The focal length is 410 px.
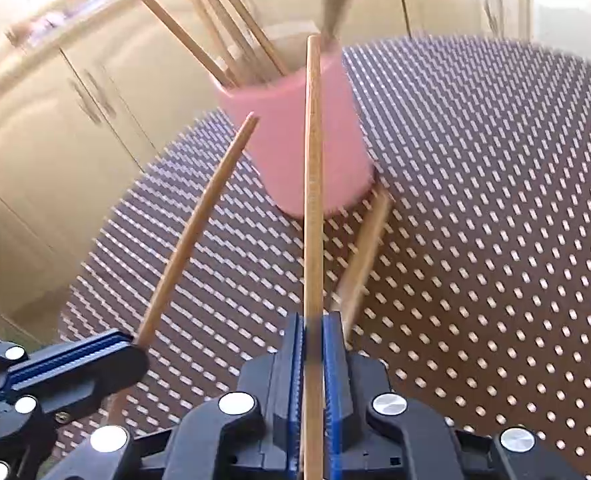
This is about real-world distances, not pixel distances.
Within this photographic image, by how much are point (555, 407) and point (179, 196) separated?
0.32 meters

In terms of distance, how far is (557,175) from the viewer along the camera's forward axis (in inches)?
9.56

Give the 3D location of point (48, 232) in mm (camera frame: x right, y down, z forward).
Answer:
(-753, -16, 1091)

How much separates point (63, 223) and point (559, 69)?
123.4cm

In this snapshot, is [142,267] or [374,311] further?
[142,267]

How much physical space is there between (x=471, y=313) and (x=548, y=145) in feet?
0.50

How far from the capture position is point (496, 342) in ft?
0.64

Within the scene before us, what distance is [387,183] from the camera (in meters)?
0.29

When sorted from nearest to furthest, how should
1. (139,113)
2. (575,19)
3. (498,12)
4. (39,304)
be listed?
(575,19), (498,12), (139,113), (39,304)

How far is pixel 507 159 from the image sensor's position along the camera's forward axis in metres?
0.27

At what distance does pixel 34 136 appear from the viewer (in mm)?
892

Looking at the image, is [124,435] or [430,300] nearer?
[124,435]

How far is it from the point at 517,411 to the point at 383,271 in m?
0.12

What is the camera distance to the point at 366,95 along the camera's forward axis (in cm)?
35.9

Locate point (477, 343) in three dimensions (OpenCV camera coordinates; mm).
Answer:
(97, 56, 200)

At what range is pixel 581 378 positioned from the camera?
0.546ft

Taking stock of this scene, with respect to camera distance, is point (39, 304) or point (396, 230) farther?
point (39, 304)

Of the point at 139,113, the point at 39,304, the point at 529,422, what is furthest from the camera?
the point at 39,304

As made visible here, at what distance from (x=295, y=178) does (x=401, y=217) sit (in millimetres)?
75

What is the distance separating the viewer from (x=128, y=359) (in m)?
0.14

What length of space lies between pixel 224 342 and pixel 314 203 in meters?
0.14

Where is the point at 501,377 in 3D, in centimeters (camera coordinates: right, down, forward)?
(10.5, 7.2, 18.4)

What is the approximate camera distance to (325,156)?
253 millimetres
